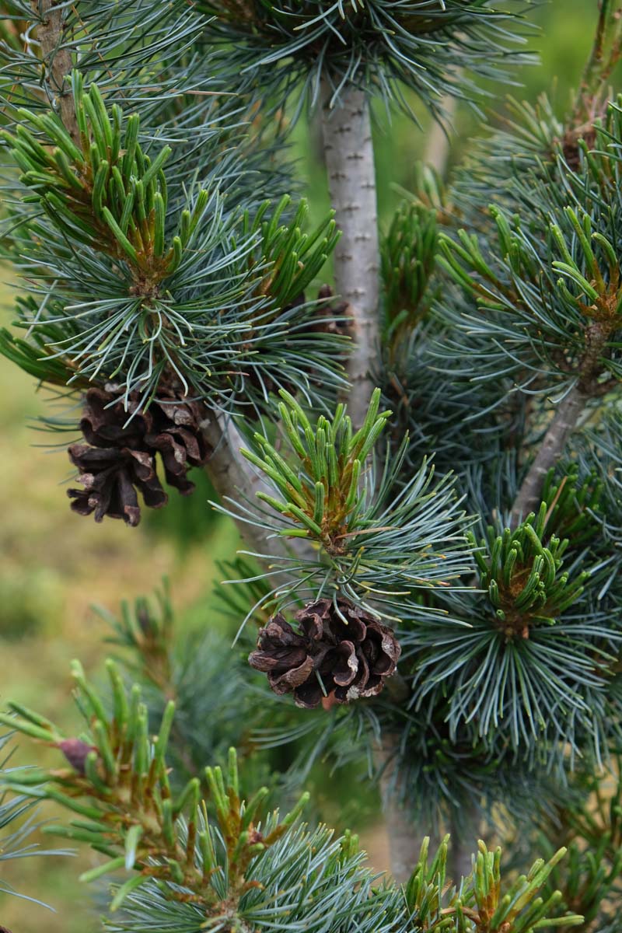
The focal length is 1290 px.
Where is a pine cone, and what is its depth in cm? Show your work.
Location: (326, 653)
Edge pixels: (248, 658), (401, 649)
Apparent span = sqrt((401 - 248)**2 + (658 - 649)**2) = 153 px
Physical span ~ 6.0 cm
Distance from the camera = focal length * physical span / apparent span = 1290 * 6.0 / 153 = 50.6 cm
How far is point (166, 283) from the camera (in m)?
0.523
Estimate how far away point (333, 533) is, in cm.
50.2
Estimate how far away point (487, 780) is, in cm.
63.2
